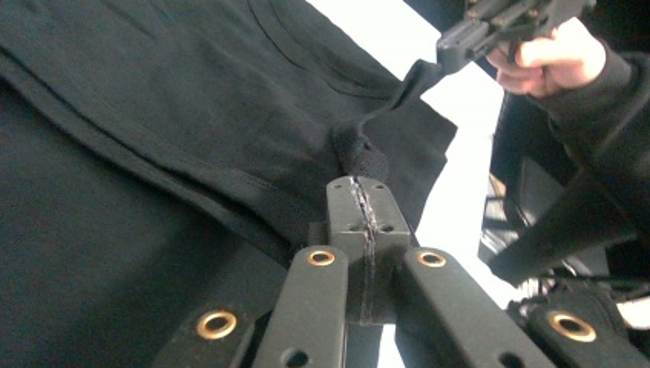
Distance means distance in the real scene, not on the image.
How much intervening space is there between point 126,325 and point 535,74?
357mm

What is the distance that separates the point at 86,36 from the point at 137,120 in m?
0.065

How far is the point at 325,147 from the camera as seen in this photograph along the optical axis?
0.237m

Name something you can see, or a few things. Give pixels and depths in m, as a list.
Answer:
- black cloth (368, 154): 0.234 m

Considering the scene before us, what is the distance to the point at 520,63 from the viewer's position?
0.871 feet

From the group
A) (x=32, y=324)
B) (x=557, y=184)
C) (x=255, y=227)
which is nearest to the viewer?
(x=32, y=324)

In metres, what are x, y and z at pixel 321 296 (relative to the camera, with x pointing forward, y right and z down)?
(0.061, 0.000, 0.021)

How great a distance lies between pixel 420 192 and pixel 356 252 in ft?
0.653

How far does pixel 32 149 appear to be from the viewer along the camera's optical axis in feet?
0.472

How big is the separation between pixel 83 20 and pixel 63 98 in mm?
66

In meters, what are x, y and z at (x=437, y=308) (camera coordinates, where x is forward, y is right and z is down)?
(0.057, 0.020, 0.022)

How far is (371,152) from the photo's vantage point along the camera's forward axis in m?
0.237

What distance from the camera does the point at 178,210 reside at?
0.526 ft

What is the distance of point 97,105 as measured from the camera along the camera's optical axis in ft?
0.554

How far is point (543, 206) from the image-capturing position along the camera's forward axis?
947 mm

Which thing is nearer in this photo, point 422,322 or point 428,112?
point 422,322

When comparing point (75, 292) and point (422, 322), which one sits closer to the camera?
point (422, 322)

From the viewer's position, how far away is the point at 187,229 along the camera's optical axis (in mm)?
158
